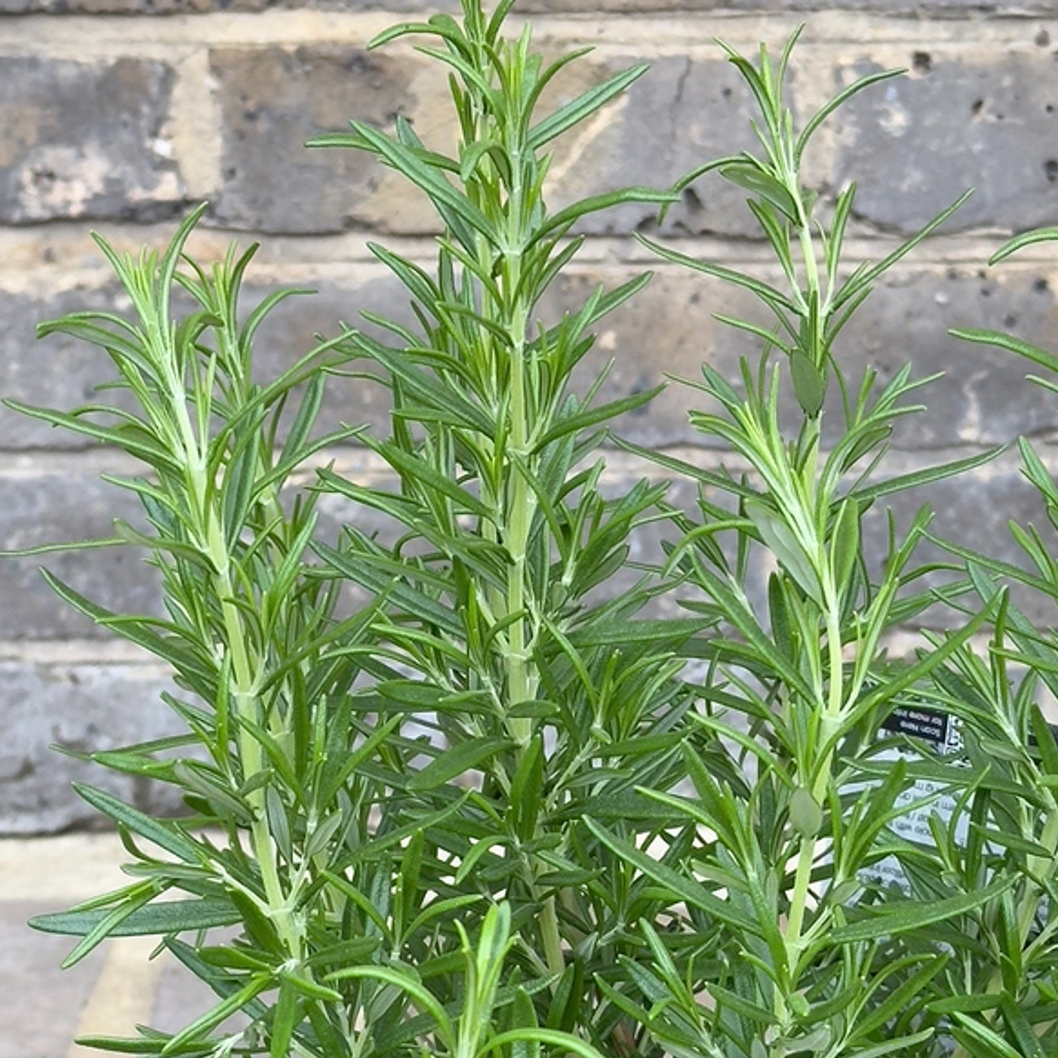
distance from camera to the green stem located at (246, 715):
0.41 m.
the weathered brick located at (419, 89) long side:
0.22 m.
